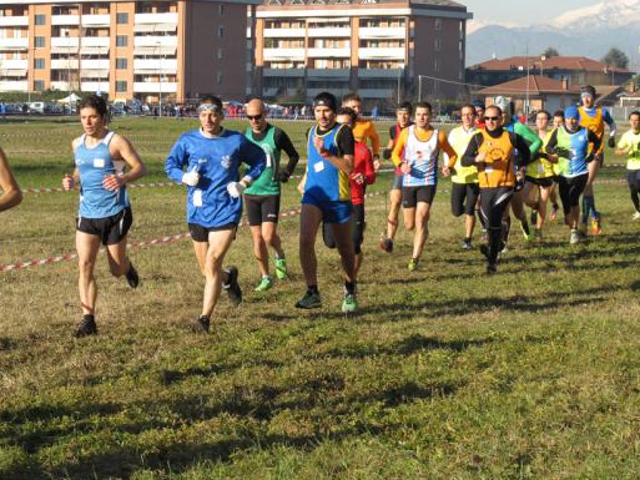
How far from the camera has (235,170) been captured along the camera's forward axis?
11.4m

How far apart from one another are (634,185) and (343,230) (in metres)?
11.7

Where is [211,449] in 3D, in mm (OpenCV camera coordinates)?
(-604, 1166, 7529)

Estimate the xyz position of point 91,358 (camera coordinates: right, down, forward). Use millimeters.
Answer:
(-1696, 880, 10055)

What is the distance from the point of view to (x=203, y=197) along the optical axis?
11295mm

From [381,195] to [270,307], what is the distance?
17.0 m

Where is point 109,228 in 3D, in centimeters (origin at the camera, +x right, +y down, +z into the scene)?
(-175, -9, 1124)

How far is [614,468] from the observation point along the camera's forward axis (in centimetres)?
682

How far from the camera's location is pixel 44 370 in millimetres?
9588

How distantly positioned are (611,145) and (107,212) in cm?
1198

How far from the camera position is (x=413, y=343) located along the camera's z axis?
10608 millimetres

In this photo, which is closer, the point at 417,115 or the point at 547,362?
the point at 547,362

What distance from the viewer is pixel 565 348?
10.3m

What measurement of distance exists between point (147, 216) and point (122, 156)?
42.8 feet

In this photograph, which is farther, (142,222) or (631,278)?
(142,222)

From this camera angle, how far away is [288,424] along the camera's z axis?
8.05m

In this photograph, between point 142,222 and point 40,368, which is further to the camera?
point 142,222

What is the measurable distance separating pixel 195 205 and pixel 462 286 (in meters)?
4.06

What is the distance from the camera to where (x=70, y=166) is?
37.8 m

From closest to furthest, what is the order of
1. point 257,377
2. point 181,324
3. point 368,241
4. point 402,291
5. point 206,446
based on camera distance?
point 206,446
point 257,377
point 181,324
point 402,291
point 368,241

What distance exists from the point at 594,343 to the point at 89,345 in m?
3.94

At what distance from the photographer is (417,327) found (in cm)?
1148

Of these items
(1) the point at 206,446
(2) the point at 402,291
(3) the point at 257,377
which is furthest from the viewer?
(2) the point at 402,291
